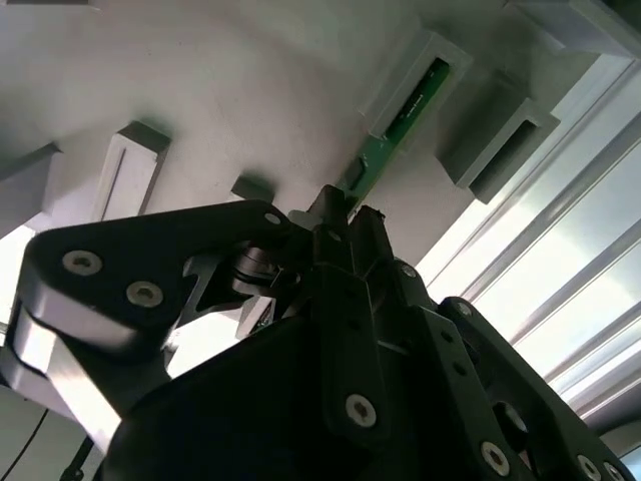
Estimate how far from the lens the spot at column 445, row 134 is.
It's 15.2 cm away.
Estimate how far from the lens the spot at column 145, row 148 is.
It's 14.9 cm away.
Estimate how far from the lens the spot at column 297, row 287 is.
It's 11.5 cm away.
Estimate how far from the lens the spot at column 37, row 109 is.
It's 15.4 cm away.
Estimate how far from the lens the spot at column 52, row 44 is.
It's 14.1 cm away.
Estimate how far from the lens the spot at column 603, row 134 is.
It's 15.5 cm away.
